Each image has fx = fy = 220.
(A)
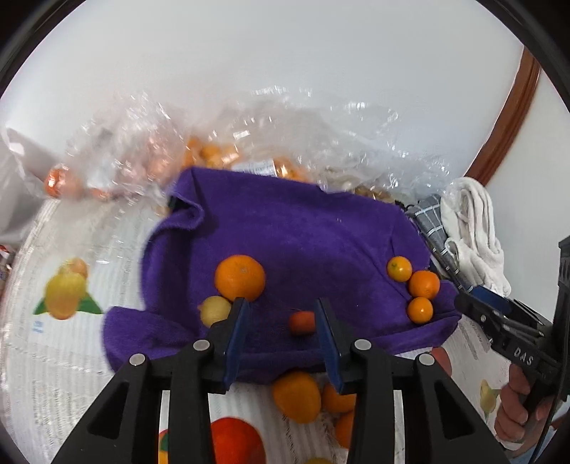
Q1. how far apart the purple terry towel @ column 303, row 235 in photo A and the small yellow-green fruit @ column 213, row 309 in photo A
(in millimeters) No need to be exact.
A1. 141 mm.

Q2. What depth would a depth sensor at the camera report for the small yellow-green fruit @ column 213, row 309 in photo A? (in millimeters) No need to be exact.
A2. 146 mm.

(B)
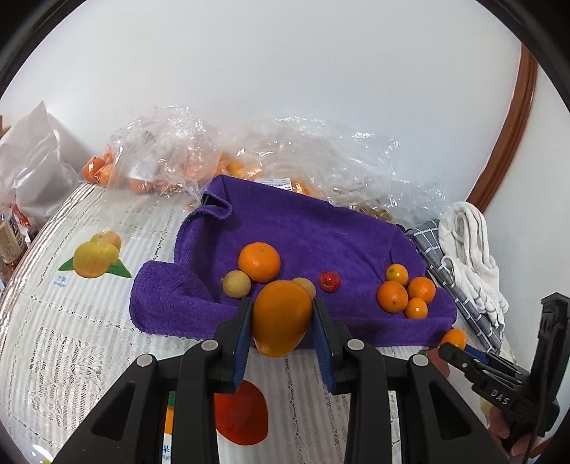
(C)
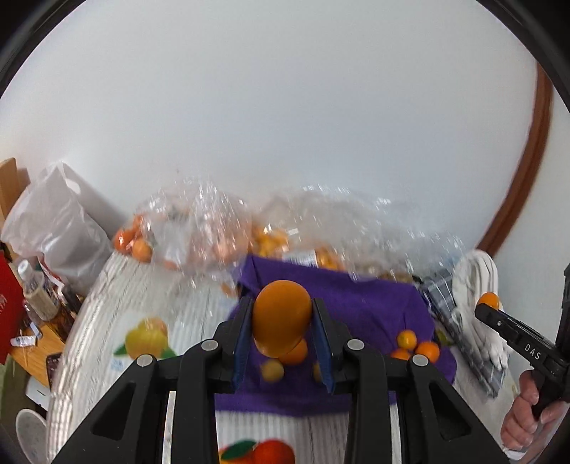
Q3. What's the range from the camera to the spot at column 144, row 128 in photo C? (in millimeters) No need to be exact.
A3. 291 mm.

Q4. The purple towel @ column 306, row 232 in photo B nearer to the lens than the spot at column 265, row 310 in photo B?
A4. No.

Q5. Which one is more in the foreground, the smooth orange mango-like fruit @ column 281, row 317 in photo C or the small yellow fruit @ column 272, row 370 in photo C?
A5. The smooth orange mango-like fruit.

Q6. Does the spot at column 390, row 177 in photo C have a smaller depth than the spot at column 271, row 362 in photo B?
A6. No.

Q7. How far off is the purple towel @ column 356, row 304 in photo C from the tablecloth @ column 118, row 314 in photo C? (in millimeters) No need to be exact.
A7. 359 mm.

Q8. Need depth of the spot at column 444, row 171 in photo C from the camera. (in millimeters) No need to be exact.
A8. 370 mm.

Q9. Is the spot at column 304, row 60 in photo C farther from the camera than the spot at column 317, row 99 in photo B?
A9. No.

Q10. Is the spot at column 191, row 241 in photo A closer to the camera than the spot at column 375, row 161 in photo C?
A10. Yes.

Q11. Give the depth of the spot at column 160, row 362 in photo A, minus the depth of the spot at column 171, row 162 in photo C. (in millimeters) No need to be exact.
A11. -271 mm.

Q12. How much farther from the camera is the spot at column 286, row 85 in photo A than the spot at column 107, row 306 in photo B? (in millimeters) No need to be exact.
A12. 128 mm.

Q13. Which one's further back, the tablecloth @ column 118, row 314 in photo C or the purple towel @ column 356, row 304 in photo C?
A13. The purple towel.

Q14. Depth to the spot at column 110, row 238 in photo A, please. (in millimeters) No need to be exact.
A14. 173 mm.

